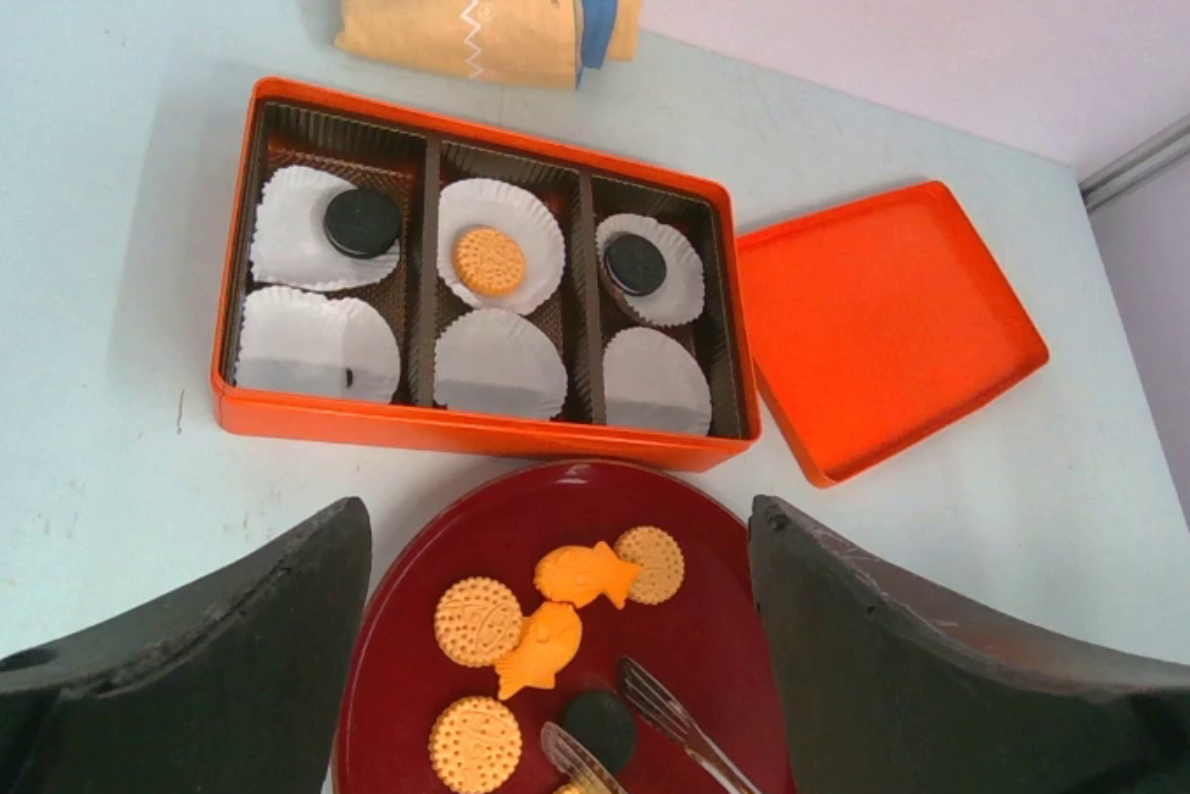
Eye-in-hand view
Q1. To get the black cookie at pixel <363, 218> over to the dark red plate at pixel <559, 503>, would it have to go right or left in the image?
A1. right

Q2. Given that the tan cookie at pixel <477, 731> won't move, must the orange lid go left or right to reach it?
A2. left

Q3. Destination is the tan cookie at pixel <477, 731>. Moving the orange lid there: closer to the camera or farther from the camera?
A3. closer

